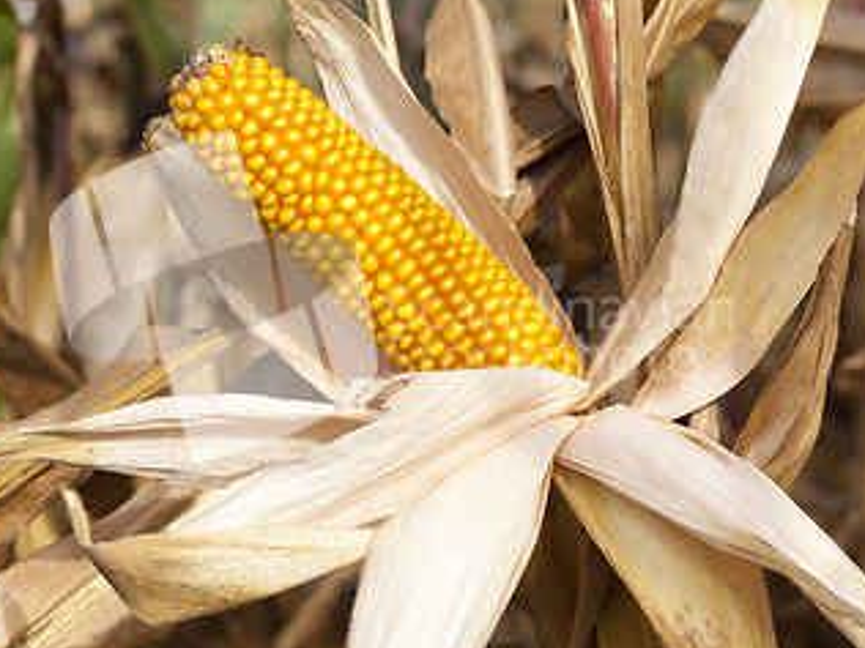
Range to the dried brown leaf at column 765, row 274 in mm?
400 mm

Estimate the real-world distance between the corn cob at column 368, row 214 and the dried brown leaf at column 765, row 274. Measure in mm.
129 mm

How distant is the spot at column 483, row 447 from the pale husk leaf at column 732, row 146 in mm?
129 mm

